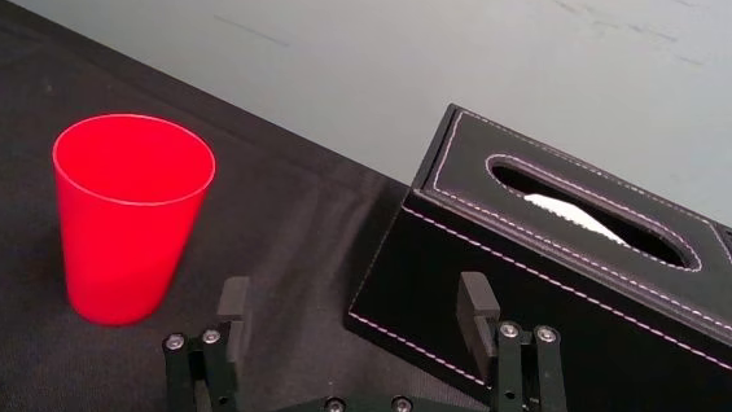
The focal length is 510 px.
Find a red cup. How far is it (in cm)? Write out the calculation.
Pixel: (134, 172)
Endpoints: (128, 115), (150, 312)
Size in the image = sqrt((150 - 128)^2 + (312 - 115)^2) = 198 px
Physical size: about 9.2 cm
Depth = focal length * physical size / size in the image = 510 * 9.2 / 198 = 23.7 cm
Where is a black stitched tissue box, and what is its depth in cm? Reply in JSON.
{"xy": [638, 298], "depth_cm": 21.1}
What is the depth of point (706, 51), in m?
0.562
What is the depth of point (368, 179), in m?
0.404
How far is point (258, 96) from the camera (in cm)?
76.4
